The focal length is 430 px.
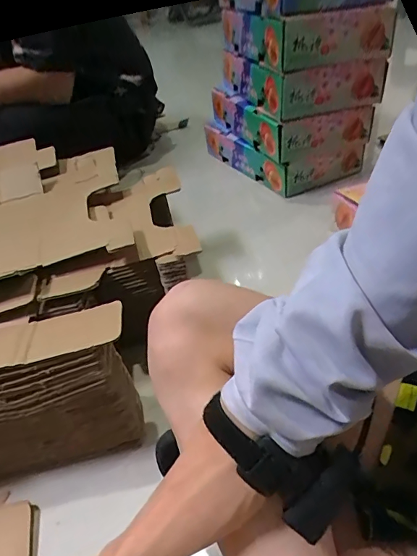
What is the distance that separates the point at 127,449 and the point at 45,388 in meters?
0.150

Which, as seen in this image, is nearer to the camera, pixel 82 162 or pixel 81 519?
pixel 81 519

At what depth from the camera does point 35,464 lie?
0.511 metres

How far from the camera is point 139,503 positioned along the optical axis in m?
0.482

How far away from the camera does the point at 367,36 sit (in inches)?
34.34

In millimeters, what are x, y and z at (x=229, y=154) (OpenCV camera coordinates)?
(62, -369, 1280)

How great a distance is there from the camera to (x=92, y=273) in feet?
1.989

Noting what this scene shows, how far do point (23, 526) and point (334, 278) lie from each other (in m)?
0.448

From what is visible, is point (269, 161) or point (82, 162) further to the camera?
point (269, 161)

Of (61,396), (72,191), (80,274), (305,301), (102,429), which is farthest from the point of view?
(72,191)

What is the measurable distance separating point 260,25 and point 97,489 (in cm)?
95.3

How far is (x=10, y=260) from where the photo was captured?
2.855 feet

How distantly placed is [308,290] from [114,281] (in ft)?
1.264

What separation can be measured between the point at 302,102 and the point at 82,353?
2.467 ft

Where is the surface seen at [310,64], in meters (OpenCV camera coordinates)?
(0.211, -0.444, 0.888)

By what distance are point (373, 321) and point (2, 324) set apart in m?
0.420

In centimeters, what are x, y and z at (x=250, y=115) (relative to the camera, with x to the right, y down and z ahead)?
(10.6, -40.7, 107.2)

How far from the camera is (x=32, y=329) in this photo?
49.1cm

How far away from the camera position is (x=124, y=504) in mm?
483

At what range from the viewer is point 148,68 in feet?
5.064

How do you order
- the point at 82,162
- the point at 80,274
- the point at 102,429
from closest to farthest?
the point at 102,429
the point at 80,274
the point at 82,162

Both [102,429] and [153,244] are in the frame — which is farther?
[153,244]

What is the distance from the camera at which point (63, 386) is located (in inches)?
17.81
